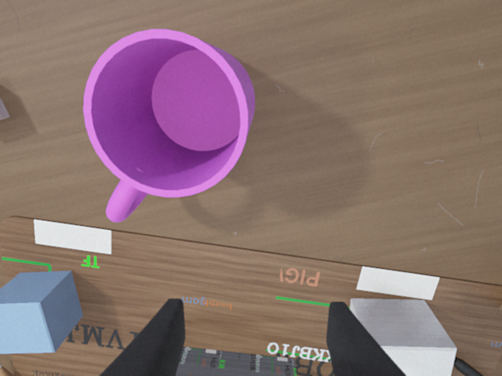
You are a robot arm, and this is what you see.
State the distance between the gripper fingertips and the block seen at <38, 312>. Around 6.8 in.
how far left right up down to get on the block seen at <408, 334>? Right 3.7 in, down 2.9 in.
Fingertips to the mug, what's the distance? Around 5.5 in.
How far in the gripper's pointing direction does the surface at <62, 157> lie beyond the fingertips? Around 4.9 in.
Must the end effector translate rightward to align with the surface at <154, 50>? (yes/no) No.
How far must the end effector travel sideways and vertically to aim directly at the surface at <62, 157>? Left 5.0 in, up 1.0 in.
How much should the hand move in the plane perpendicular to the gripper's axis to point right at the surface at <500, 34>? Right 5.3 in, up 3.9 in.
